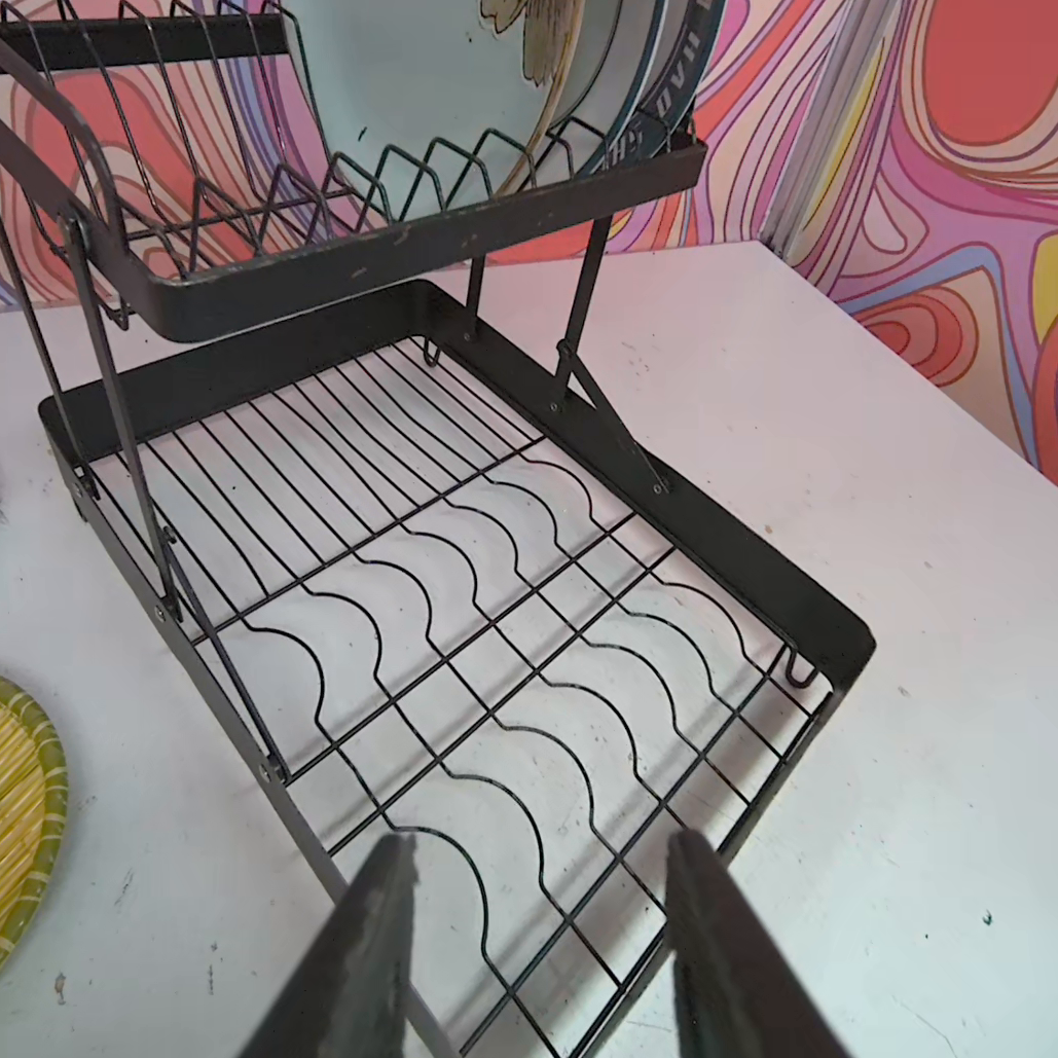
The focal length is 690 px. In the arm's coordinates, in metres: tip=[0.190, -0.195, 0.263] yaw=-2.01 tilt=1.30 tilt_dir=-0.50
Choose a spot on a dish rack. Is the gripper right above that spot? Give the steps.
Dish rack: pixel (496, 645)
Where the gripper would land: below the picture
Gap right in the picture ≈ 0.027 m
Gap up in the picture ≈ 0.201 m
Picture right, in the arm's axes = (cos(yaw), sin(yaw)) = (cos(-2.01), sin(-2.01)) = (-0.425, -0.905)
Picture up, in the arm's axes = (-sin(yaw), cos(yaw)) = (0.905, -0.425)
Move = gap right · picture right + gap up · picture up = 0.027 · (-0.425, -0.905) + 0.201 · (0.905, -0.425) = (0.170, -0.110) m
Target = tip + move = (0.190, -0.195) + (0.170, -0.110) = (0.360, -0.305) m
Distance to move = √(0.170² + (-0.110)²) = 0.202 m
Lined up (within 0.02 m)? 0.202 ≥ 0.02, so no
